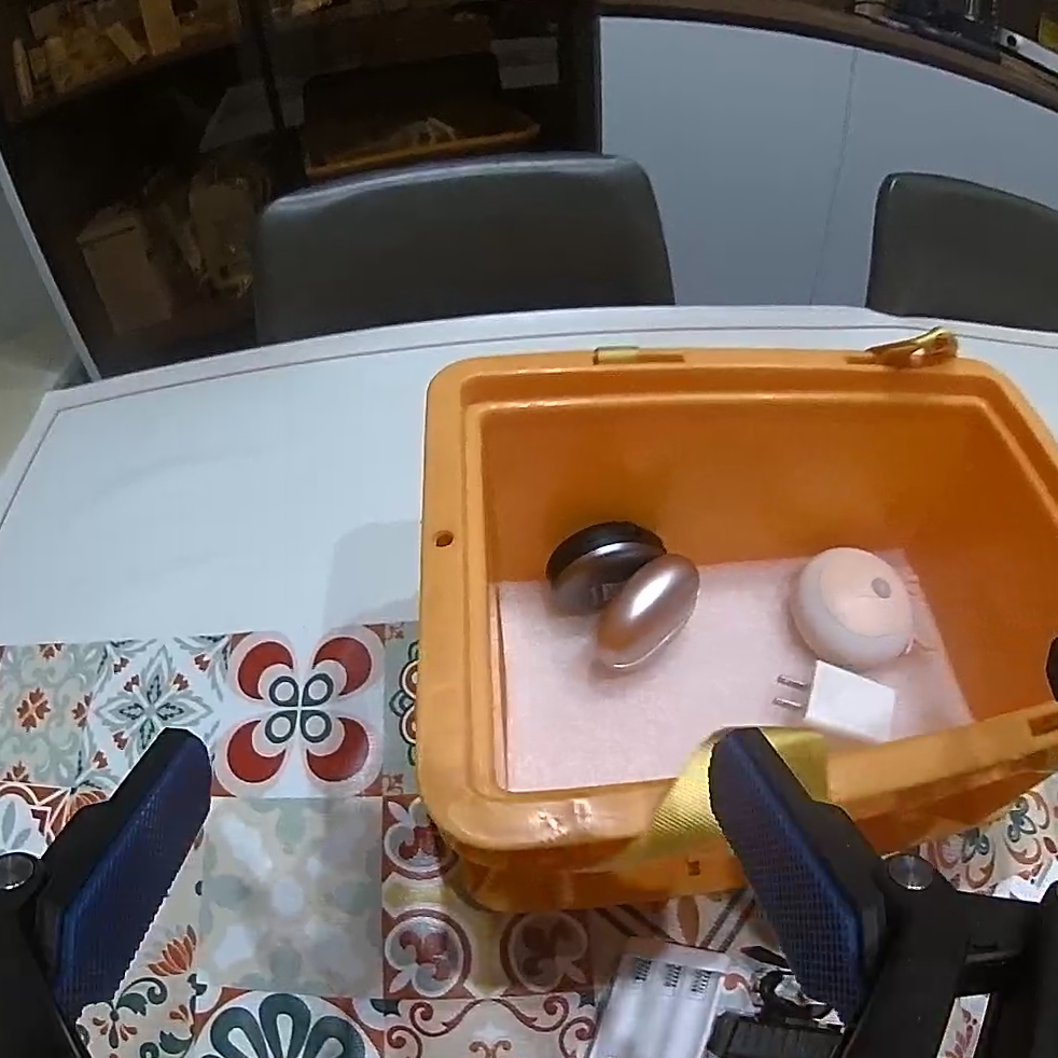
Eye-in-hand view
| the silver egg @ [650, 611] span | 6.4 centimeters |
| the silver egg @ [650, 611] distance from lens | 29.2 centimeters |
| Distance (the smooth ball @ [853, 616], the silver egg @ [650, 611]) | 11.1 centimeters |
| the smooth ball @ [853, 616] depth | 29.0 centimeters |
